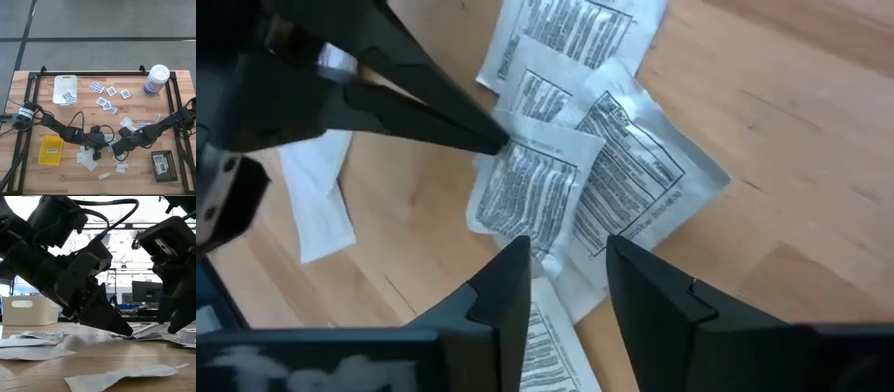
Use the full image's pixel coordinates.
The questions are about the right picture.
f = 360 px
<question>Distance of the packet at (542, 252) from the gripper fingertips?
1) 19 centimetres 2) 2 centimetres 3) 4 centimetres 4) 9 centimetres</question>
<answer>2</answer>
